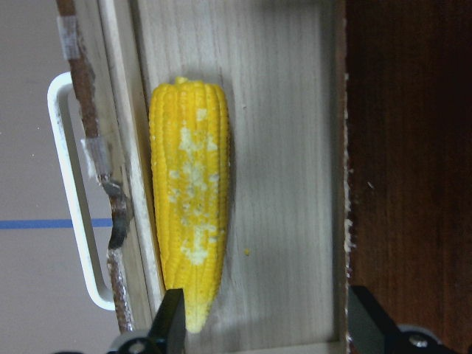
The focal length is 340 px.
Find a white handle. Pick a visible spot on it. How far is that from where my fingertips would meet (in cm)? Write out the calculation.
Where the fingertips would meet: at (264, 301), depth ≈ 16.0 cm
White handle: at (100, 294), depth ≈ 24.5 cm
Forward = object depth − fingertip depth = 24.5 − 16.0 = 8.5 cm
Right of the fingertips ≈ -11.1 cm
Down from the fingertips ≈ 2.6 cm
Total distance = √(forward² + right² + down²) = √(8.5² + (-11.1)² + 2.6²) = 14.2 cm
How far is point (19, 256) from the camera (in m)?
0.386
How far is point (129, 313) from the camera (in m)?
0.205
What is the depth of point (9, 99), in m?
0.353
